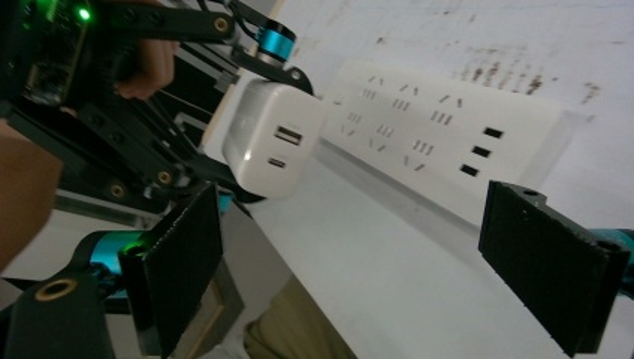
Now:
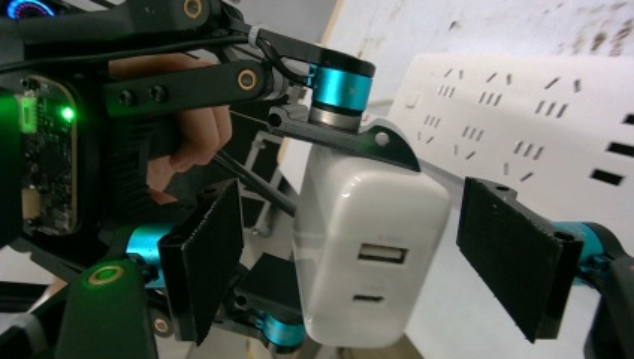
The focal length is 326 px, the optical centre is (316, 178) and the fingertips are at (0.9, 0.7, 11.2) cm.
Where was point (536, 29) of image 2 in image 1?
[439, 56]
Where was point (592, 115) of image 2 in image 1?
[466, 126]
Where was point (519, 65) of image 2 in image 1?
[424, 81]
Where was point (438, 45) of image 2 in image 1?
[366, 55]
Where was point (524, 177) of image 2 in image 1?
[417, 167]
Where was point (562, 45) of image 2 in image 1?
[455, 73]
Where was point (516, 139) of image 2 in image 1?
[415, 139]
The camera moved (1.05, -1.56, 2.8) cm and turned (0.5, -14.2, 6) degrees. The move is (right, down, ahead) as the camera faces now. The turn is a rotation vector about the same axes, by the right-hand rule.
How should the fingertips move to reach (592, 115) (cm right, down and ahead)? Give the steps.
Same point in image 1: (466, 126)
Lens distortion: small, but the point shifts too little to triangulate reliably
Depth by eye ≈ 16.2 cm
Right of the camera ≈ 13.9 cm
Down from the camera ≈ -3.2 cm
Offset = (right, down, depth) - fingertips = (13.9, -3.2, 16.2) - (0.9, 0.7, 11.2) = (13.0, -3.9, 5.0) cm
Is that point where the fingertips would close? no
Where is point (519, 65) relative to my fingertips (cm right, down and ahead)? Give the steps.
Same point in image 1: (424, 81)
Lens distortion: small
With the camera's turn undone = (424, 81) rotated by (-0.5, 14.2, -6) degrees = (511, 56)
Shift in y = 56 - 65 = -9 px, too small to triangulate
Depth by eye ≈ 20.5 cm
Right of the camera ≈ 12.9 cm
Down from the camera ≈ -7.2 cm
Offset = (right, down, depth) - fingertips = (12.9, -7.2, 20.5) - (0.9, 0.7, 11.2) = (12.0, -7.9, 9.3) cm
Is that point where the fingertips would close? no
